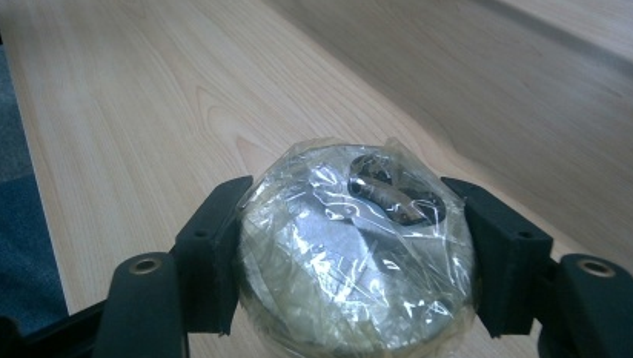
Operator: Point to the wrapped jar. Don't guess: give "missing" if it isn't shown.
Robot: (355, 248)
Operator: For this image, determine the depth of the spot at (246, 295). [inches] Use a full sentence.
Robot: The spot at (246, 295) lies at roughly 3.0 inches from the camera.
